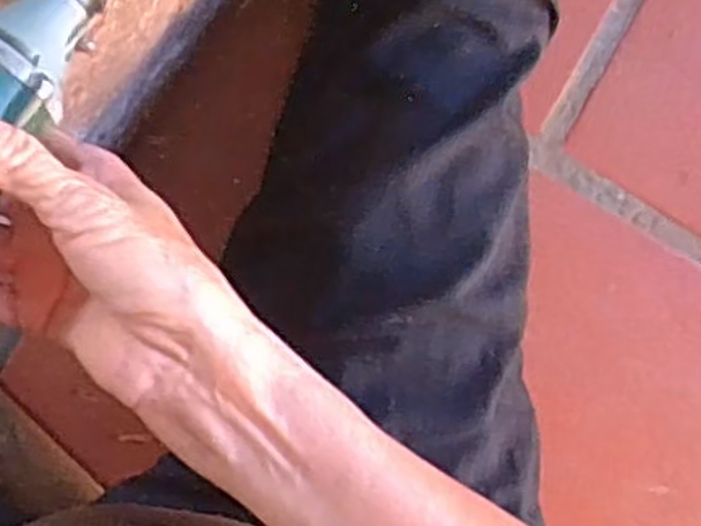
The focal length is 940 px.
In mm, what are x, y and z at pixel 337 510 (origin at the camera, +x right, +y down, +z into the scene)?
(-5, 90, 340)

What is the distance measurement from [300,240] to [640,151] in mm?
286

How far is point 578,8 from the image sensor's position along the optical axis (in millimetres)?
635

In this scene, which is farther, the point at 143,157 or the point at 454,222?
the point at 143,157

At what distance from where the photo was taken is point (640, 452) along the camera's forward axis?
2.140 feet

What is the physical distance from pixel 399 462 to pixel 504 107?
0.690 ft

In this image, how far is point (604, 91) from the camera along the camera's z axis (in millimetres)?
642

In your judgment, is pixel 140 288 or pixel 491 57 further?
pixel 491 57

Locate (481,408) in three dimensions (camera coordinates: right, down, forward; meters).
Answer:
(0.064, 0.071, 0.453)

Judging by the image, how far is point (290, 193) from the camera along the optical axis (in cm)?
49.9

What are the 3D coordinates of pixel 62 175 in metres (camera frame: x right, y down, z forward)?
(-0.099, -0.030, 0.327)

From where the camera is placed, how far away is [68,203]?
0.326 m

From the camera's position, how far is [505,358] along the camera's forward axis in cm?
46.8

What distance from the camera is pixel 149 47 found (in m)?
0.484

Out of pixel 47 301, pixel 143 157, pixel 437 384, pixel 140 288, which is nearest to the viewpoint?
pixel 140 288

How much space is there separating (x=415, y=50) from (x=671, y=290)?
287 mm

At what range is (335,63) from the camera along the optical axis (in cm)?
50.4

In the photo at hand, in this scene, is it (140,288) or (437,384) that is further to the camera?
(437,384)

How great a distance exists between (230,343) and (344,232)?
14.5 cm

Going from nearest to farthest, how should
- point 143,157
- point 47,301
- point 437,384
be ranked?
point 47,301
point 437,384
point 143,157

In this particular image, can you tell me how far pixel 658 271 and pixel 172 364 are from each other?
416mm

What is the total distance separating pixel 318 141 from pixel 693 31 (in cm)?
30.7

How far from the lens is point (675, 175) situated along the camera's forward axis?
64.3 cm
